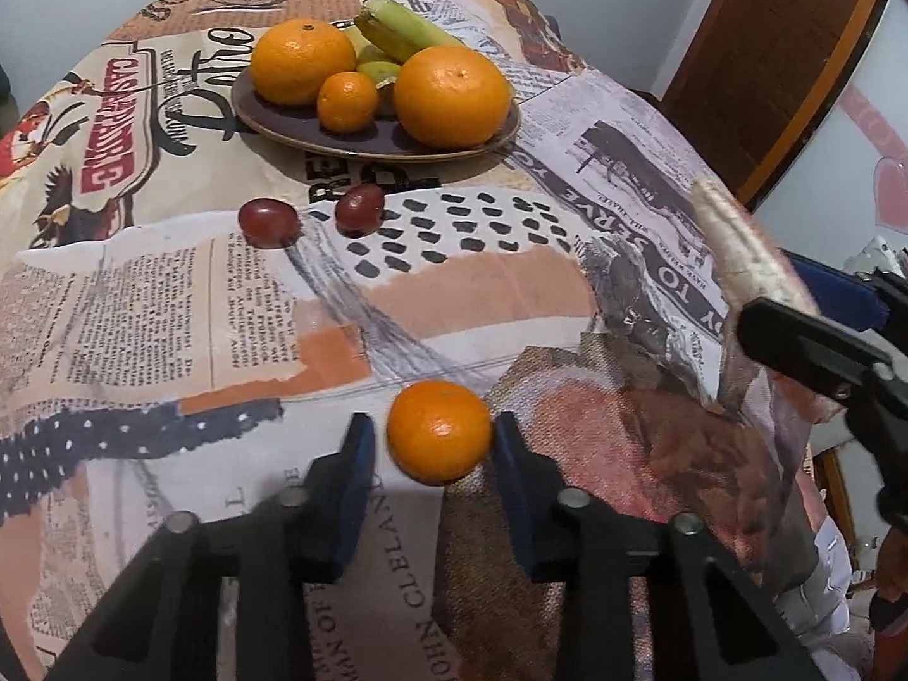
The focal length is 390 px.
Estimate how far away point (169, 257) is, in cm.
14.6
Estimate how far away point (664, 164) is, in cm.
27.9
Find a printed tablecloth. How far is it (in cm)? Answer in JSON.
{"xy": [119, 309], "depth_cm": 13.0}
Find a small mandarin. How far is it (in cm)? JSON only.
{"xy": [438, 433], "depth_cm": 10.5}
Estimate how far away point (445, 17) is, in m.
0.350
